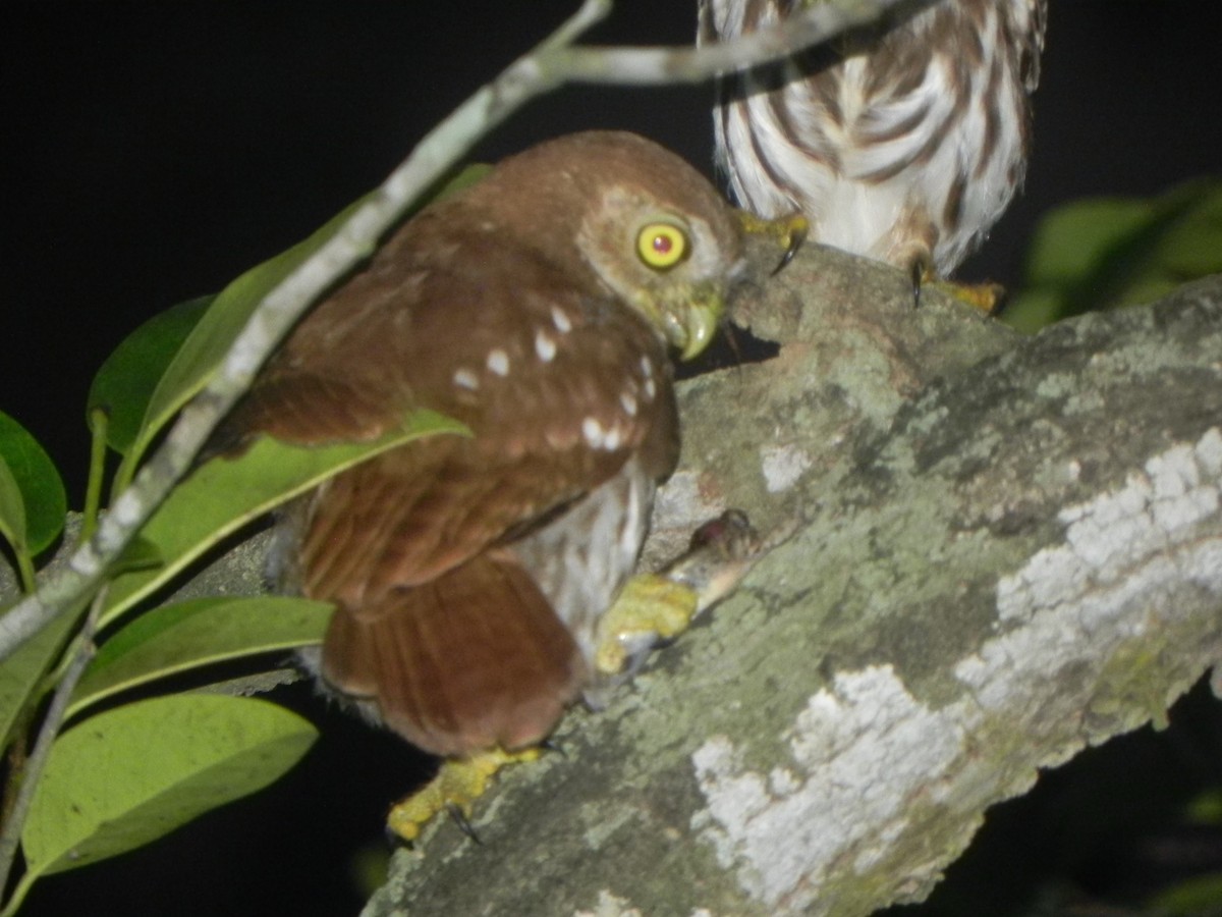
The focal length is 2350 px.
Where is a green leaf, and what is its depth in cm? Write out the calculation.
Location: (236, 316)
Edge pixels: (122, 436), (485, 165)
Span in the image = √((485 - 122)² + (436 - 165)²) = 453 px
Real span ≈ 9.0 cm
Depth = focal length · real span / span in the image = 2350 · 9.0 / 453 = 46.7 cm
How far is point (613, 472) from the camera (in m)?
0.516
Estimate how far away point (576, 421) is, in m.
0.512
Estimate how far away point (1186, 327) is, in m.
0.524
